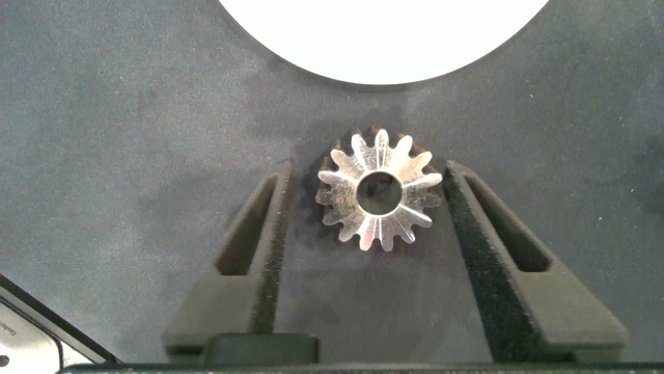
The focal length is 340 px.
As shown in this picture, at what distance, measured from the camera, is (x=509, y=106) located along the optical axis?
12.4 centimetres

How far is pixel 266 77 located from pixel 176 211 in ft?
0.219

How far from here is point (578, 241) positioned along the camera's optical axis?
0.138 metres

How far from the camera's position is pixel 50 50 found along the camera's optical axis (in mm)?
123

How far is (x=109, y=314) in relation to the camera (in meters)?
0.156

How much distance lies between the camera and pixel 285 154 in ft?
0.433

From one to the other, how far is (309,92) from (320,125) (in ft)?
0.041

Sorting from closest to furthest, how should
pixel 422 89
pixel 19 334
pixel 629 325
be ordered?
pixel 422 89, pixel 629 325, pixel 19 334

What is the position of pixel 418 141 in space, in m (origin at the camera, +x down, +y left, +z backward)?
(-0.017, -0.031, -0.129)

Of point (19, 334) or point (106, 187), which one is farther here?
point (19, 334)

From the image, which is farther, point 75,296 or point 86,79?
point 75,296

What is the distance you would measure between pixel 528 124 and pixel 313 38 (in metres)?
0.085

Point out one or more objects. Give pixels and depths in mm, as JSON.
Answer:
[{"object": "disc", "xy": [384, 37], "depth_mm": 113}, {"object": "planetary gear", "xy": [379, 191], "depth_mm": 120}]

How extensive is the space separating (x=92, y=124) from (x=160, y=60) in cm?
3.8

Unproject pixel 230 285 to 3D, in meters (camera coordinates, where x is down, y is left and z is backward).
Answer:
(0.021, 0.023, -0.073)

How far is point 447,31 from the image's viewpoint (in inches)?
4.41

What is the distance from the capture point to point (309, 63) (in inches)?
4.57

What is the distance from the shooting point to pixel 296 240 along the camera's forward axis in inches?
5.60
